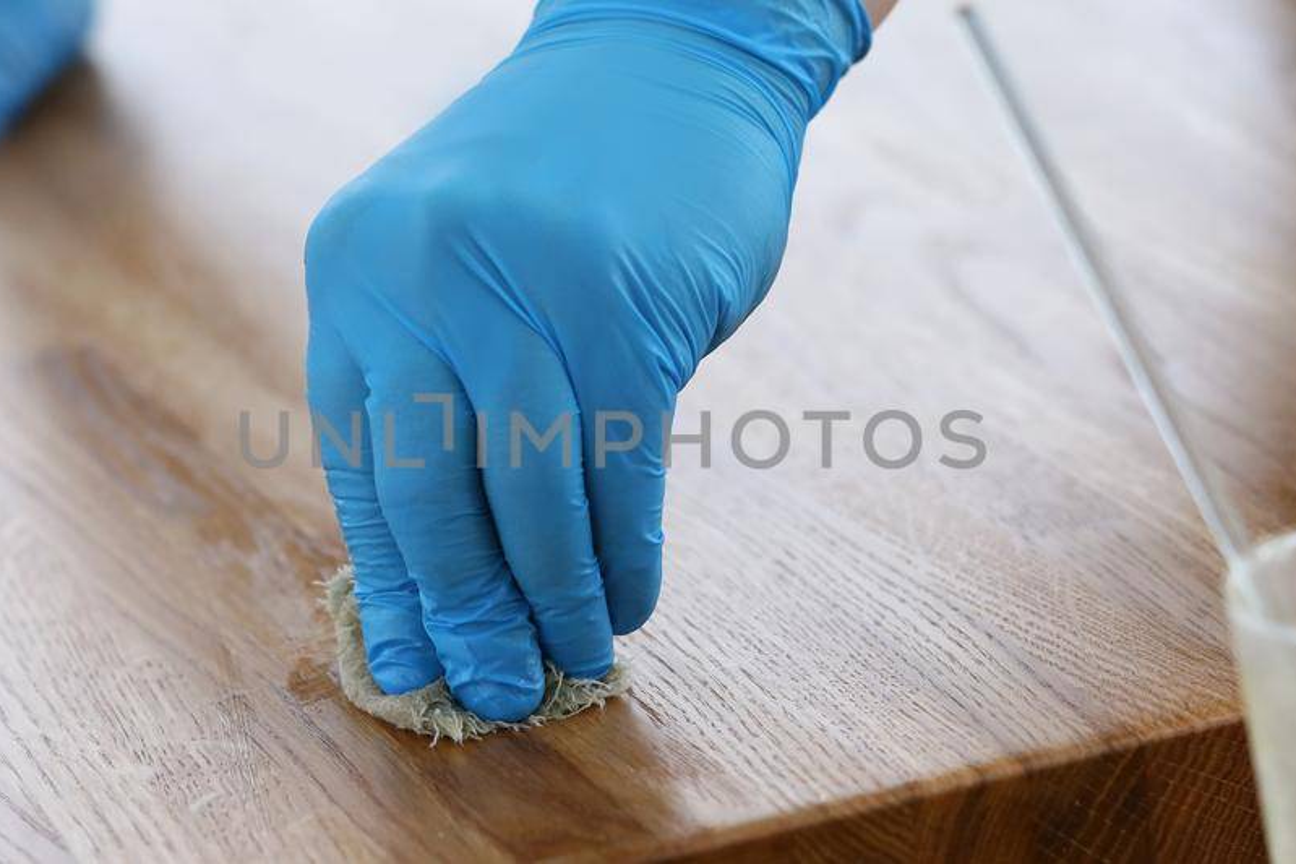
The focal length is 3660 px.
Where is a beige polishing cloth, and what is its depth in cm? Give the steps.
Pixel: (437, 696)
Endpoints: (338, 657), (602, 704)
Size in the image = sqrt((602 - 338)**2 + (704 - 657)**2) = 268 px
True size ~ 6.3 cm
Distance = focal length * true size / size in the image = 3660 * 6.3 / 268 = 86.0 cm
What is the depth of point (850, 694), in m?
0.86
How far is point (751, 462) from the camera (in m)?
0.98
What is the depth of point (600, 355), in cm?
82.7
